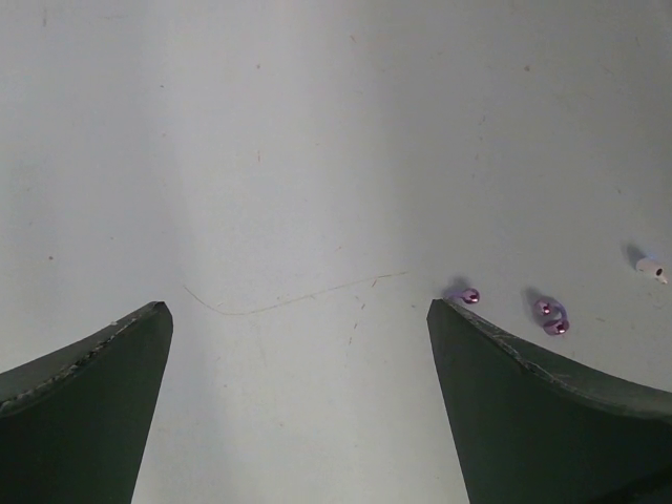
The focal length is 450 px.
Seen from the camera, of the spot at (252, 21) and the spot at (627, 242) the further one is the spot at (627, 242).
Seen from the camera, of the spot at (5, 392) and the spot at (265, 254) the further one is the spot at (265, 254).
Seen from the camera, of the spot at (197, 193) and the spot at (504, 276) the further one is the spot at (504, 276).
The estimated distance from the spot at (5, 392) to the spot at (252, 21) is 32 cm.
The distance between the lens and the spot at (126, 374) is 11 cm.
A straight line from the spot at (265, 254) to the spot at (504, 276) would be 19 cm long.
